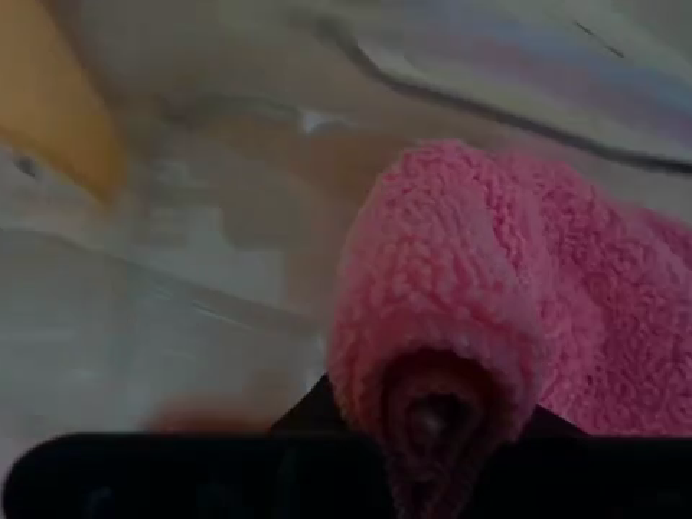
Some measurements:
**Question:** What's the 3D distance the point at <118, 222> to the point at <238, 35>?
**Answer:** 7 centimetres

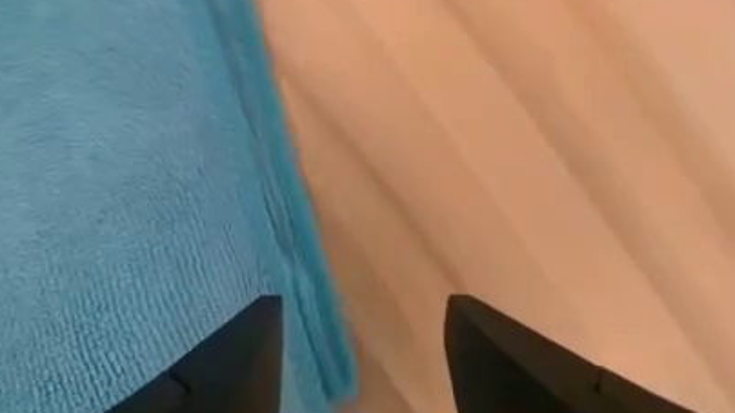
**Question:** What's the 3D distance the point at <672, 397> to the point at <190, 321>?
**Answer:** 12 centimetres

